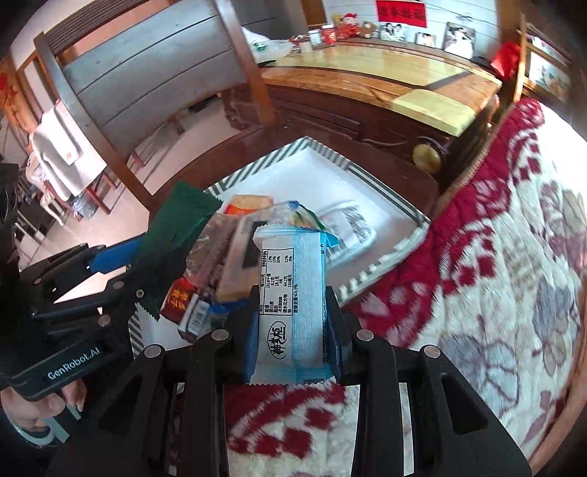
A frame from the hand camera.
Prompt: Can the camera see the blue-and-white snack packet right now? Yes or no?
Response: yes

